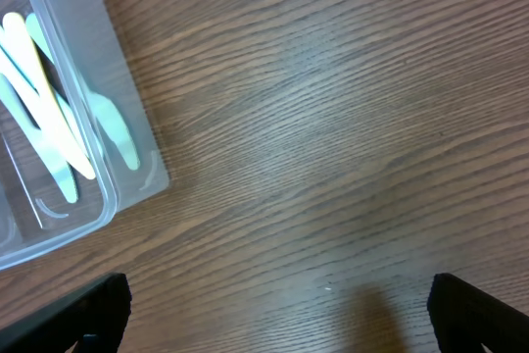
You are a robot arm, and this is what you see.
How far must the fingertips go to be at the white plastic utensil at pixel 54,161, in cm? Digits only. 31.4
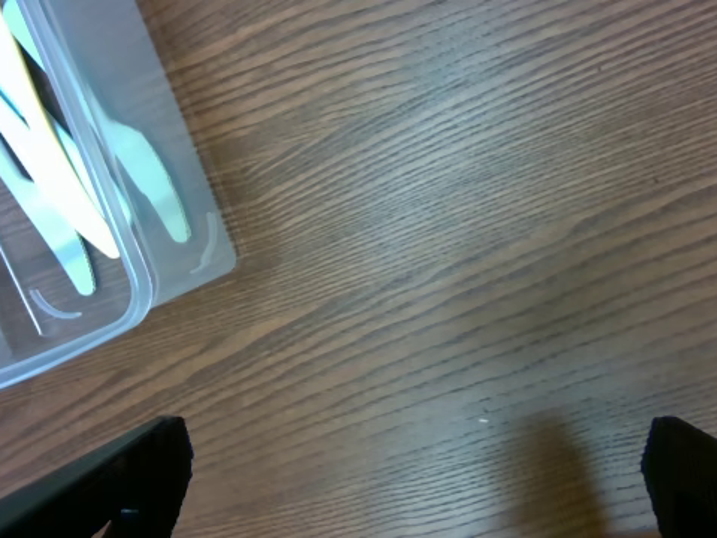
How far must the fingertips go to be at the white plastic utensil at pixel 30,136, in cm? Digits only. 32.8
